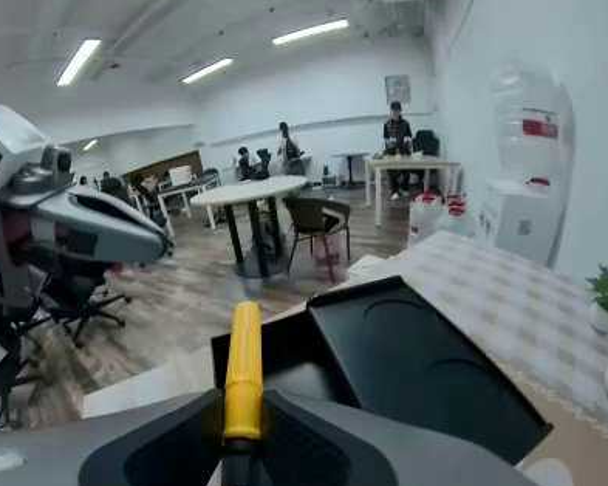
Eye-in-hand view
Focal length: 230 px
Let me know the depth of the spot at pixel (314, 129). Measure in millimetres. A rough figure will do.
4953 mm
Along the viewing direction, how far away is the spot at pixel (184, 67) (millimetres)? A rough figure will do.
4237 mm
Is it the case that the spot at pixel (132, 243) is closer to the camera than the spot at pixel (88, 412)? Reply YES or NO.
YES
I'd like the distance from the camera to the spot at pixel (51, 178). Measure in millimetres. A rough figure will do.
123 mm
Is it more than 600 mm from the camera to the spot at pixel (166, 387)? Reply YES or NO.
NO
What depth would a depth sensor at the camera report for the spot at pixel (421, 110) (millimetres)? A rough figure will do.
4125 mm
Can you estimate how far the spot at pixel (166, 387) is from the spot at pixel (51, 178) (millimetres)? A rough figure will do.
277 mm
